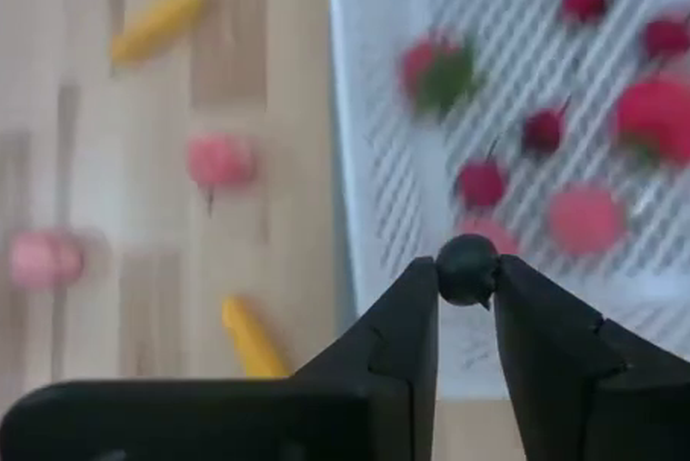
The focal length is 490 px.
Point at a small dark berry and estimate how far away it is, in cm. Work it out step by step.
Location: (465, 268)
Edges: (461, 304), (471, 235)
Size in pixels = √((471 - 461)² + (304 - 235)²) = 70 px
Physical size ≈ 1.4 cm
Depth = focal length × physical size / size in pixels = 490 × 1.4 / 70 = 9.8 cm
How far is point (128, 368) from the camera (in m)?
0.26
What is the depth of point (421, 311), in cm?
7.7
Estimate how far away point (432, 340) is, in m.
0.07
